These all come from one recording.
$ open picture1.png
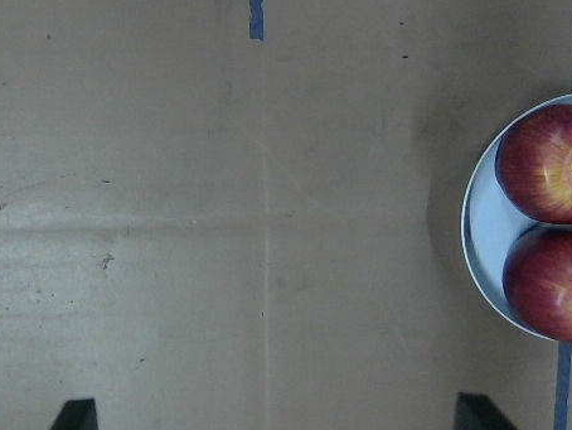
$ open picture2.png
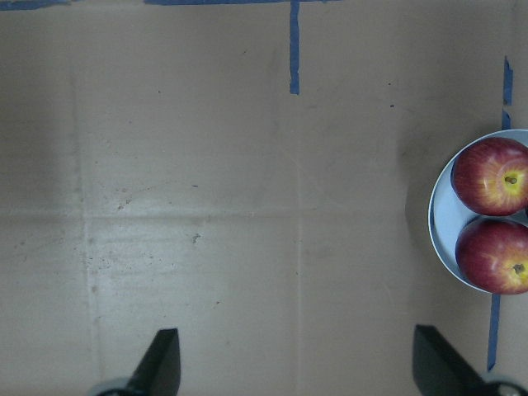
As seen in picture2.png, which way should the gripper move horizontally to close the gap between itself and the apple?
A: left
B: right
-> B
